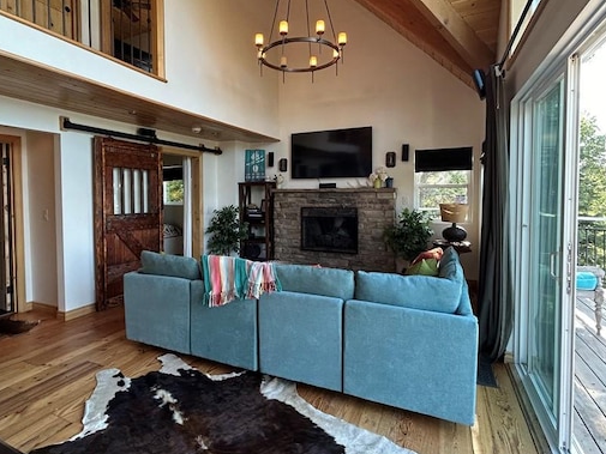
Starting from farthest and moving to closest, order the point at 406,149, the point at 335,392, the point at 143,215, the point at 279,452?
the point at 406,149 → the point at 143,215 → the point at 335,392 → the point at 279,452

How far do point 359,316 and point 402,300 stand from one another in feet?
0.95

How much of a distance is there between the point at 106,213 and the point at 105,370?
7.07 ft

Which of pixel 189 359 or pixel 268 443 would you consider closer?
pixel 268 443

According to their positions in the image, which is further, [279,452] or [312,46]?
[312,46]

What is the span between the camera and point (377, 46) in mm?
5775

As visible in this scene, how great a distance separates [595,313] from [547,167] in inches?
66.3

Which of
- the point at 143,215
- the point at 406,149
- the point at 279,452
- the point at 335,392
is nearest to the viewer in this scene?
the point at 279,452

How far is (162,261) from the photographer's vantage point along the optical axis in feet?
9.90

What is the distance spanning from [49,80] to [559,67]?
3644 mm

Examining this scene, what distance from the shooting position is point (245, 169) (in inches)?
260

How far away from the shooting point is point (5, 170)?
3.91m

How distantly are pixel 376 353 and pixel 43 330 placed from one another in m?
3.38

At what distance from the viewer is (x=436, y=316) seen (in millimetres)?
2185

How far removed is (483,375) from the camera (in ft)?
9.39

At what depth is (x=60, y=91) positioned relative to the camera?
311 cm

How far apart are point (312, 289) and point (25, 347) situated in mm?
2744

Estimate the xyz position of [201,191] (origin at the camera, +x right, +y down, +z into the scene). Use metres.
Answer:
(-1.82, -0.65, 6.15)

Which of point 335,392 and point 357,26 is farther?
point 357,26

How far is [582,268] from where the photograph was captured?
3311 mm

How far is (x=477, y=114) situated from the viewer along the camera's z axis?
5.31 m

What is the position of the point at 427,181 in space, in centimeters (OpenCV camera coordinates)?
(193, -73, 565)

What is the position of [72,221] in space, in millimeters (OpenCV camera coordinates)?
(-2649, -71, 3902)
